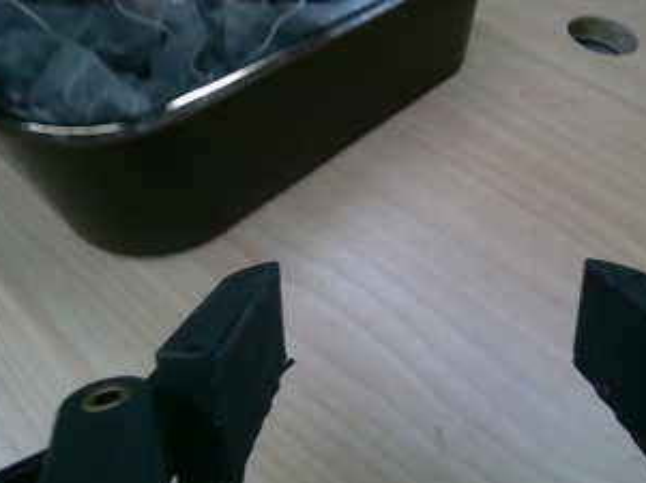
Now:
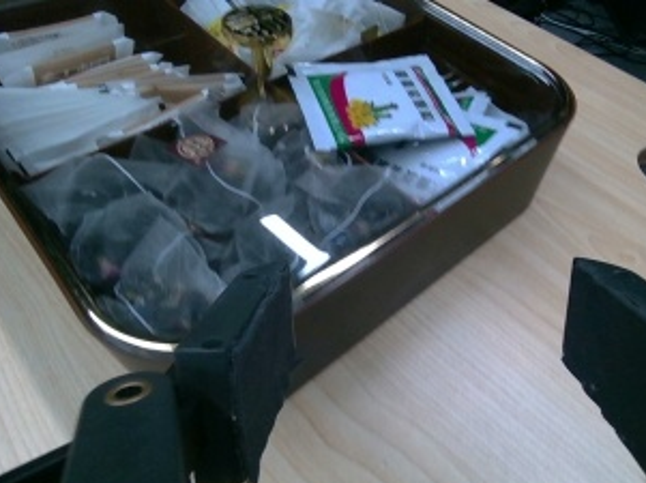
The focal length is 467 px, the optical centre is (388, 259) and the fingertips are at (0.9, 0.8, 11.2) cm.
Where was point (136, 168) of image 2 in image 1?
[41, 8]
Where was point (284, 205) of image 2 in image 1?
[197, 34]
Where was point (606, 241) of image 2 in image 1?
[536, 95]
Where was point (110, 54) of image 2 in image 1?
out of view
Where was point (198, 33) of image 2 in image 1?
out of view
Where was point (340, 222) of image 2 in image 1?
[254, 47]
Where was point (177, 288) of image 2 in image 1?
[88, 102]
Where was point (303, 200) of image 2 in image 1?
[216, 30]
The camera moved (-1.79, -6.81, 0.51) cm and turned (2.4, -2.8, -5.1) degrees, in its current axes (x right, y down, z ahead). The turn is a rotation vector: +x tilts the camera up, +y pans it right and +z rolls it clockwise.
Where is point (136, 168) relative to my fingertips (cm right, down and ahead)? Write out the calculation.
Same point in image 1: (41, 8)
Lens distortion: small
Corrected for the turn = (41, 8) rotated by (-2.4, 2.8, 5.1) degrees = (103, 13)
Parallax in y = 13 - 168 = -155 px
Pixels from centre = 13 - 259 = -246 px
Depth = (focal length * move down - pixels from centre * move ahead) / parallax = (467 * (-6.81) - (-246) * 0.51) / (-155) = (-3180.27 - (-125.46)) / (-155) = -3054.81 / (-155) = 19.7 cm
Right of the camera = (x - centre x) * depth / focal length = (136 - 388) * 19.7 / 467 = -10.6 cm
Down from the camera = (y - centre y) * depth / focal length = (168 - 259) * 19.7 / 467 = -3.8 cm
From the fingertips = (right, down, depth) - fingertips = (-10.6, -3.8, 19.7) - (0.9, 0.8, 11.2) = (-11.5, -4.6, 8.5) cm
If I closed now, would that point be between the fingertips? no
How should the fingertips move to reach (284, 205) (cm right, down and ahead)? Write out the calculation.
Same point in image 1: (197, 34)
Lens distortion: small
Corrected for the turn = (197, 34) rotated by (-2.4, 2.8, 5.1) degrees = (245, 47)
Parallax in y = 47 - 205 = -158 px
Pixels from centre = 47 - 259 = -212 px
Depth = (focal length * move down - pixels from centre * move ahead) / parallax = (467 * (-6.81) - (-212) * 0.51) / (-158) = (-3180.27 - (-108.12)) / (-158) = -3072.15 / (-158) = 19.4 cm
Right of the camera = (x - centre x) * depth / focal length = (284 - 388) * 19.4 / 467 = -4.3 cm
Down from the camera = (y - centre y) * depth / focal length = (205 - 259) * 19.4 / 467 = -2.2 cm
From the fingertips = (right, down, depth) - fingertips = (-4.3, -2.2, 19.4) - (0.9, 0.8, 11.2) = (-5.2, -3.0, 8.2) cm
If I closed now, would that point be between the fingertips? no
